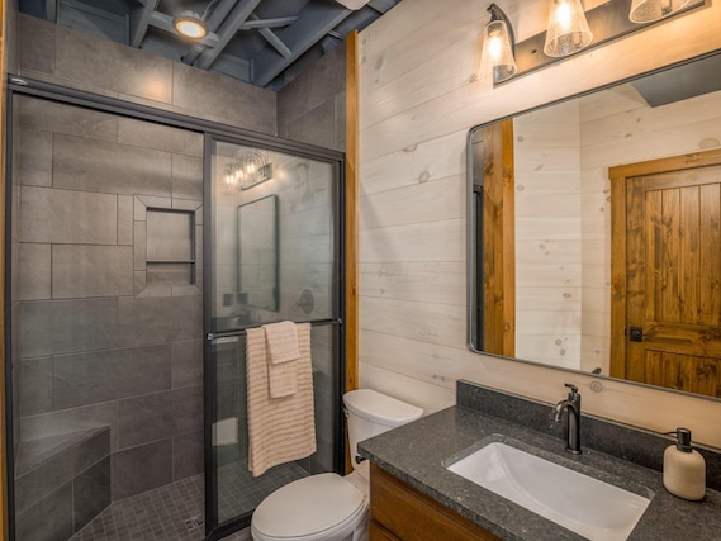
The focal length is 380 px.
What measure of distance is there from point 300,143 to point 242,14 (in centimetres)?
69

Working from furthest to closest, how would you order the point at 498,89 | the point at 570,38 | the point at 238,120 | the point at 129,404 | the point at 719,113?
the point at 238,120 → the point at 129,404 → the point at 498,89 → the point at 570,38 → the point at 719,113

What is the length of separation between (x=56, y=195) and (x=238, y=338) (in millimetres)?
1287

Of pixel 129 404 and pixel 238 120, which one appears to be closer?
pixel 129 404

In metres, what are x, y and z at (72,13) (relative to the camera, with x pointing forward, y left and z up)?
(2.04, 1.56, 1.40)

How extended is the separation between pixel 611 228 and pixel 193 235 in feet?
7.28

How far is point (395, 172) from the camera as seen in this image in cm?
180

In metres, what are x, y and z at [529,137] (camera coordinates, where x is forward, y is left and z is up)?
(1.32, -0.59, 0.47)

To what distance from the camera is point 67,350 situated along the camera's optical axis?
6.56ft

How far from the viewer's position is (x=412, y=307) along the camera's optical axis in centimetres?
173

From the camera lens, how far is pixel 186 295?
2354 millimetres

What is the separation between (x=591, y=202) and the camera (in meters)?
1.16

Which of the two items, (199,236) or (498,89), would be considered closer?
(498,89)

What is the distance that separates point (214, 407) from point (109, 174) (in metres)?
1.46

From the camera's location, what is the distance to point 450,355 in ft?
5.14

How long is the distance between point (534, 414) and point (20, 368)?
2351 millimetres

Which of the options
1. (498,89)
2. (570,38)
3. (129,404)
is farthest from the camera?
(129,404)

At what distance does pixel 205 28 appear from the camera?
1.90 metres

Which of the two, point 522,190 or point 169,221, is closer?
point 522,190

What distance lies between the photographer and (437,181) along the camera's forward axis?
1.61 m

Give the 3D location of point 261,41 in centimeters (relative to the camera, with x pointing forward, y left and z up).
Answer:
(232, 61, 141)

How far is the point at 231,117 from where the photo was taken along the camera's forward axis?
257 cm

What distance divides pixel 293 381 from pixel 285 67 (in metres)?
1.95
